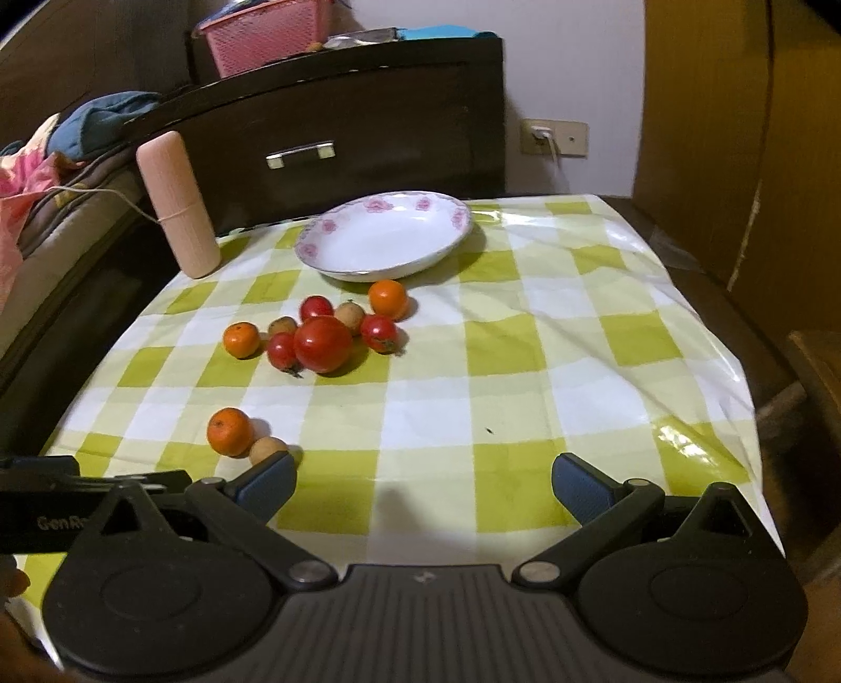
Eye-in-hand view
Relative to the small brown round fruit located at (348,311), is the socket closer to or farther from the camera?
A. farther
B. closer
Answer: A
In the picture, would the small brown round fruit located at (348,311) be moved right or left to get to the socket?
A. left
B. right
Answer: B
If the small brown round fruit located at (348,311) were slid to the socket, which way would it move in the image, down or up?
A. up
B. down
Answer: A
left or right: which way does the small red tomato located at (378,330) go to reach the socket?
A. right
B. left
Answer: A
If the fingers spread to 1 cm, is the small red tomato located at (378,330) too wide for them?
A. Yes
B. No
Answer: A
